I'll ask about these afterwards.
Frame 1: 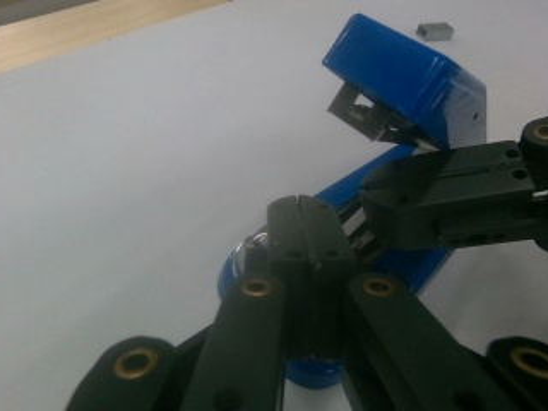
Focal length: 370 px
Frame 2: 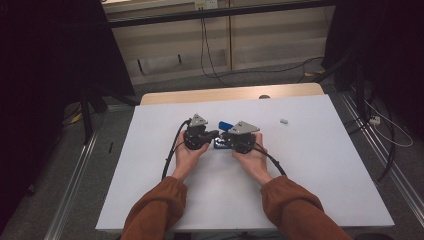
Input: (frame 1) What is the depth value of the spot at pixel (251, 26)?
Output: Around 269 millimetres.
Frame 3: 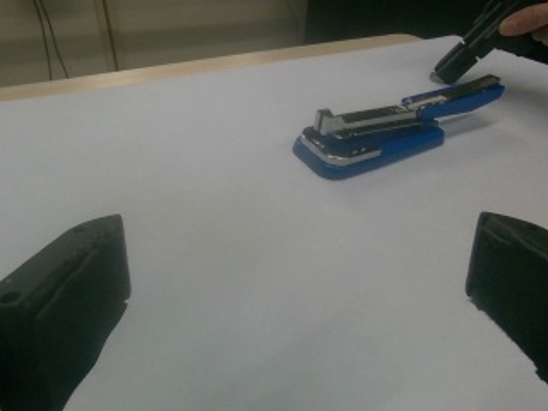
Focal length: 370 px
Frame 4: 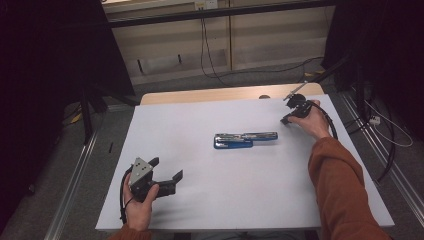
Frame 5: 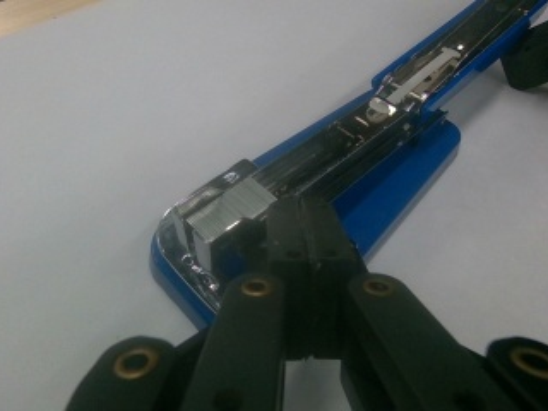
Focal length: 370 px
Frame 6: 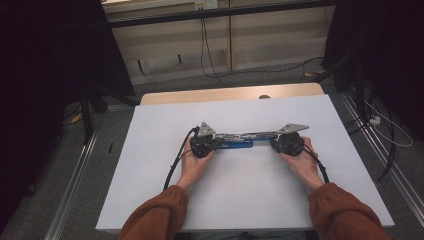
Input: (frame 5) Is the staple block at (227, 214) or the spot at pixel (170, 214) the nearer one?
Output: The staple block at (227, 214) is nearer the lens.
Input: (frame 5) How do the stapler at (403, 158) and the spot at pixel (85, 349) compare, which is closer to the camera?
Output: The spot at pixel (85, 349) is nearer.
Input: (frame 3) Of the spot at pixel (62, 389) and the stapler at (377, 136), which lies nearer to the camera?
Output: That's the spot at pixel (62, 389).
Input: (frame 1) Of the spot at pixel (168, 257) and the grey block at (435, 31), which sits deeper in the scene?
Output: The grey block at (435, 31) is the farther one.
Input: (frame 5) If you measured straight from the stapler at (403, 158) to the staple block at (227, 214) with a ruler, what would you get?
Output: Roughly 86 millimetres in a straight line.
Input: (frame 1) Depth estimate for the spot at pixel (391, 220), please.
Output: It's roughly 103 millimetres from the lens.
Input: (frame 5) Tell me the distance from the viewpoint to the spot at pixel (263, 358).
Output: Approximately 53 millimetres.
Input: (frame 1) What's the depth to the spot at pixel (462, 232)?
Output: The depth is 98 millimetres.
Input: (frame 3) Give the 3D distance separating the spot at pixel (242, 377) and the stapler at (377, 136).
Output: Estimated: 212 millimetres.
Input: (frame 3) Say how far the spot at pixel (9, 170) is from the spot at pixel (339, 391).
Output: I'd say 263 millimetres.
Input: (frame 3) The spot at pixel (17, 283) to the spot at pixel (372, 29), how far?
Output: About 1368 millimetres.
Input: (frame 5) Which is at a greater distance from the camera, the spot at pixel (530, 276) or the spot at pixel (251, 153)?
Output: Probably the spot at pixel (251, 153).
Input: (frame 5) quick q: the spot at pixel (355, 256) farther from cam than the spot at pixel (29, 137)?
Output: no
